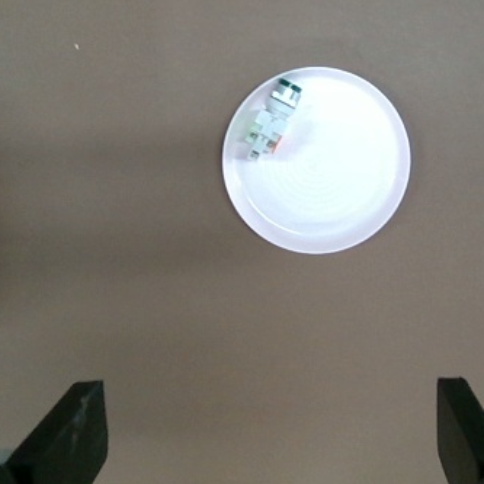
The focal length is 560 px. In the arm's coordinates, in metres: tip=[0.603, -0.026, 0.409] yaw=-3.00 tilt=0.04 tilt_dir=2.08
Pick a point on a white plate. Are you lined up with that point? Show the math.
White plate: at (320, 196)
Going straight down, the gripper lands at: (288, 183)
Offset right in the picture ≈ 0.032 m
Offset up in the picture ≈ -0.015 m
Picture right, in the arm's axes = (cos(yaw), sin(yaw)) = (cos(-3.00), sin(-3.00)) = (-0.990, -0.141)
Picture up, in the arm's axes = (-sin(yaw), cos(yaw)) = (0.141, -0.990)
Move = offset right × picture right + offset up × picture up = 0.032 × (-0.990, -0.141) + (-0.015) × (0.141, -0.990) = (-0.034, 0.010) m
Goal = tip + move = (0.603, -0.026) + (-0.034, 0.010) = (0.569, -0.016) m
Distance to move = √((-0.034)² + 0.010²) = 0.035 m
Lined up (within 0.02 m)? 0.035 ≥ 0.02, so no
